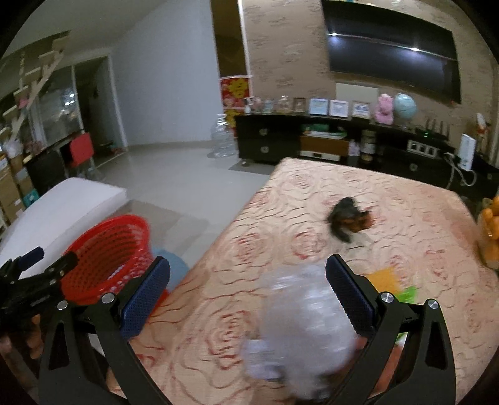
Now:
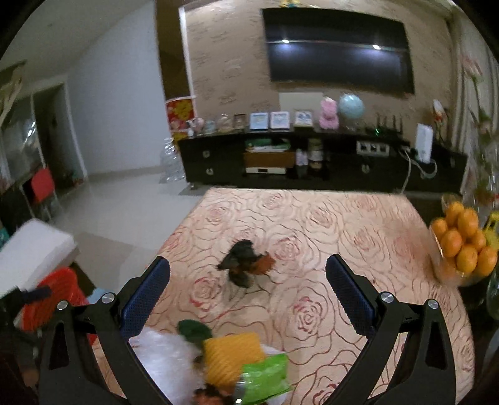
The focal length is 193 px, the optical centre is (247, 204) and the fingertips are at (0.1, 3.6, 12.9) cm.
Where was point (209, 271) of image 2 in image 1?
[308, 227]
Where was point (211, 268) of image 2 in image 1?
[309, 224]
